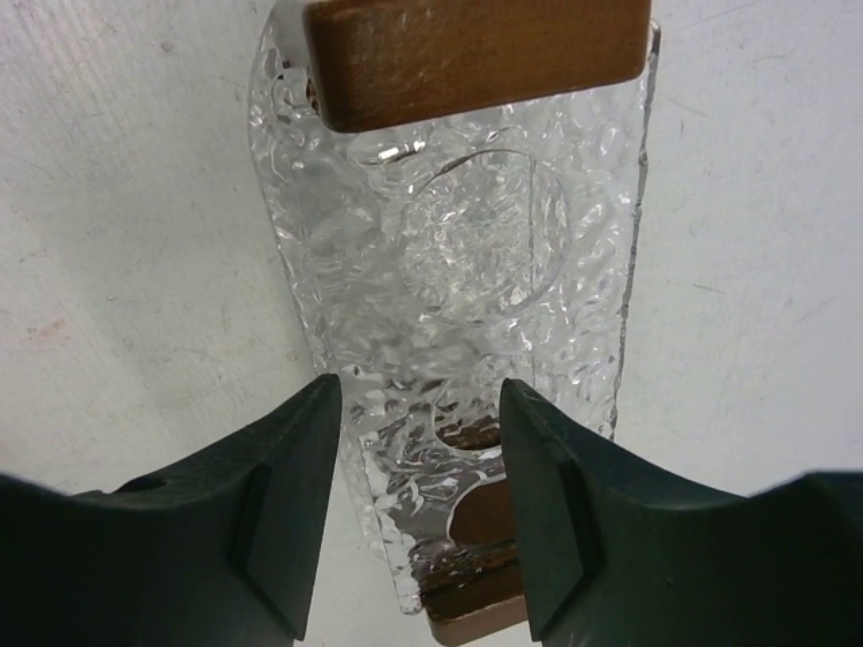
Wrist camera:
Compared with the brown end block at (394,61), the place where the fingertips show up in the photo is lower.
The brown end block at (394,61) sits 4 inches from the gripper's fingertips.
